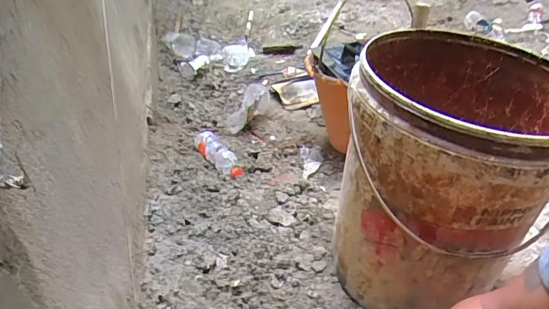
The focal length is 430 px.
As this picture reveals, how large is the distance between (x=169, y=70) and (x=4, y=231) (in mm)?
1141

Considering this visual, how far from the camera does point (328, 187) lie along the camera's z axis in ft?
3.052

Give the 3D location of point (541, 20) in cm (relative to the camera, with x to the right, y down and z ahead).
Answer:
(92.7, -46.5, 145.4)

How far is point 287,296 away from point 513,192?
0.367m

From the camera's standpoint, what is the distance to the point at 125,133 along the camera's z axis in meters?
0.762

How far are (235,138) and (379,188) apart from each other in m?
0.637

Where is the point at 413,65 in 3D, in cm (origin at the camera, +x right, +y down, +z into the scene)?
(21.7, -13.8, 66.5)

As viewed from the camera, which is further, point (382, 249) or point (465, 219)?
point (382, 249)

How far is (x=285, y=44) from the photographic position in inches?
58.80

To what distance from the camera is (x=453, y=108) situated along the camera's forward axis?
2.303 feet

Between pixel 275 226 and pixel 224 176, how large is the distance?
6.96 inches

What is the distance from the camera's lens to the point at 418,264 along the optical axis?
0.564 meters

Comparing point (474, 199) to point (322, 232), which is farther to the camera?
point (322, 232)

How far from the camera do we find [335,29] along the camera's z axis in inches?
59.81

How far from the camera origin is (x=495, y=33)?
145.0 centimetres

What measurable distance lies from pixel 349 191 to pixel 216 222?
269mm

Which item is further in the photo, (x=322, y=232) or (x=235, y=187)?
(x=235, y=187)

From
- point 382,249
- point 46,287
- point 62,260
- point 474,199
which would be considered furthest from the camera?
point 382,249

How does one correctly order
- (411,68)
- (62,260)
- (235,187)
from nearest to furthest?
(62,260)
(411,68)
(235,187)

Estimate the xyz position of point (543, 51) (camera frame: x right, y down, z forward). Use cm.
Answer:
(85.3, -32.8, 133.1)

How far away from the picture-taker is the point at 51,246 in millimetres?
381

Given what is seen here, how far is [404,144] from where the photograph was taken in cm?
47.6

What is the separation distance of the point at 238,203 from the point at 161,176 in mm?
158
